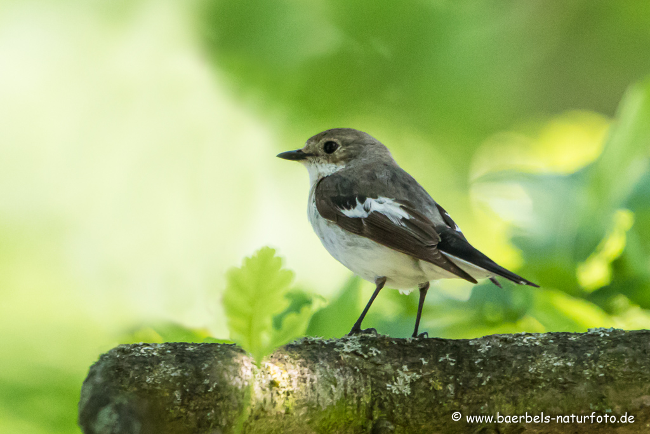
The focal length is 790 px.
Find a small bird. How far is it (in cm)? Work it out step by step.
Pixel: (384, 220)
Edges: (303, 147), (537, 286)
Size in pixels = √((537 - 303)² + (286 - 147)²) = 272 px
Physical size ≈ 11.3 cm
Depth = focal length × physical size / size in pixels = 790 × 11.3 / 272 = 32.8 cm
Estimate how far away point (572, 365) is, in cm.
24.5
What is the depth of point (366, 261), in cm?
31.8
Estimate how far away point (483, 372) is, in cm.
24.7
